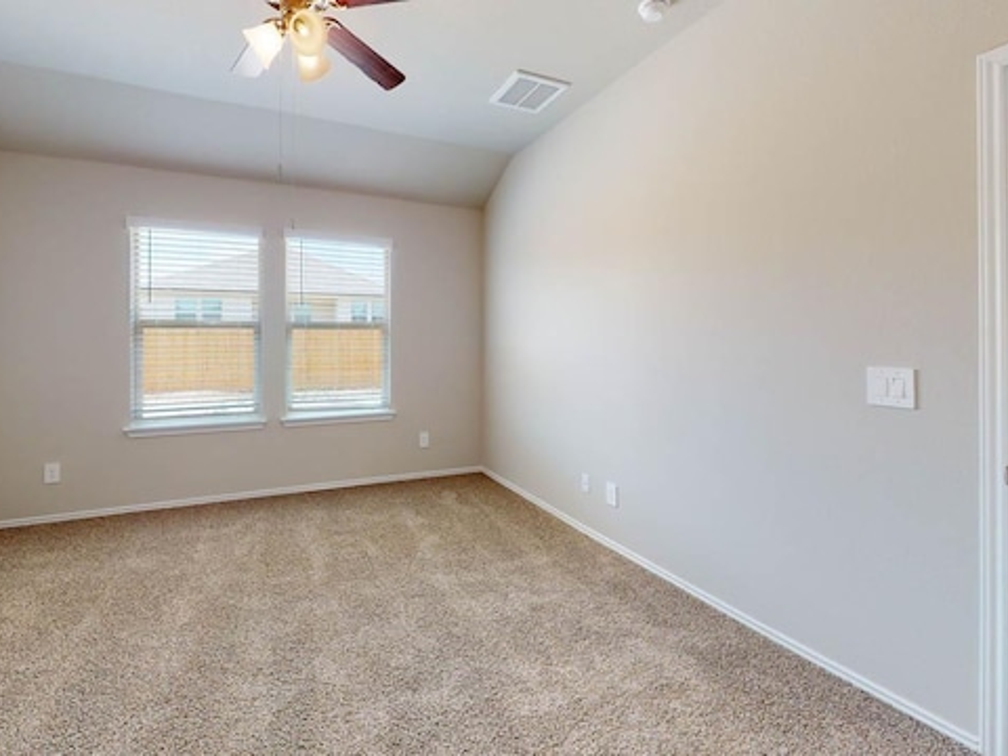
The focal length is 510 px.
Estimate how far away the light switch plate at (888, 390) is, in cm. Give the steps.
Endpoints: (866, 387), (916, 387)
Real size: about 17.2 cm
Size in pixels = 916 - 866 = 50 px
Distance = focal length * real size / size in pixels = 510 * 17.2 / 50 = 175.4 cm
